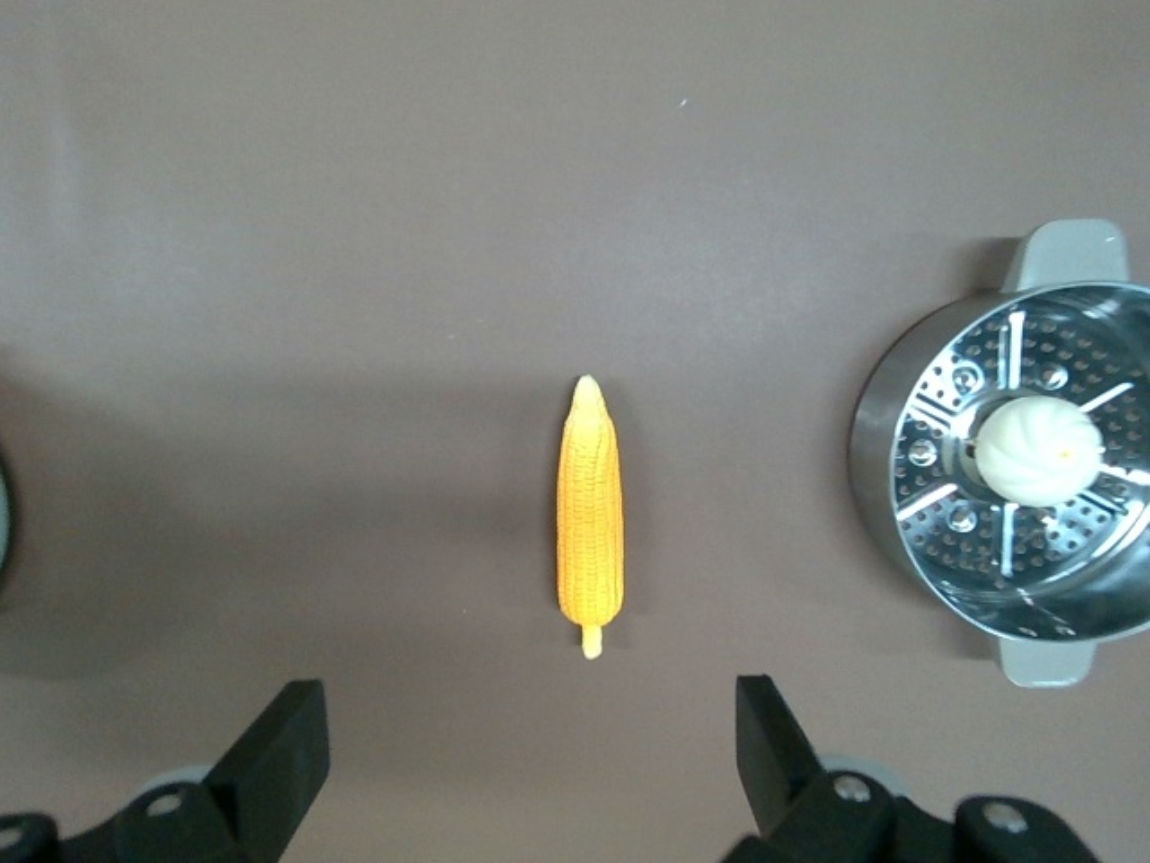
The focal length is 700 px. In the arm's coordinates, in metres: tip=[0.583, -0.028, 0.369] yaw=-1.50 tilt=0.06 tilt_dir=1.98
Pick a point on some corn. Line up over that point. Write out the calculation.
Corn: pixel (592, 513)
Spot straight below the gripper: (586, 457)
Offset right in the image ≈ 0.003 m
Offset up in the image ≈ -0.039 m
Image right, in the arm's axes = (cos(yaw), sin(yaw)) = (cos(-1.50), sin(-1.50)) = (0.071, -0.997)
Image up, in the arm's axes = (-sin(yaw), cos(yaw)) = (0.997, 0.071)
Move = offset right × image right + offset up × image up = 0.003 × (0.071, -0.997) + (-0.039) × (0.997, 0.071) = (-0.039, -0.006) m
New position = tip + move = (0.583, -0.028) + (-0.039, -0.006) = (0.544, -0.034) m
Length of the move = √((-0.039)² + (-0.006)²) = 0.039 m
Lined up to begin with (within 0.02 m)? 0.039 ≥ 0.02, so no
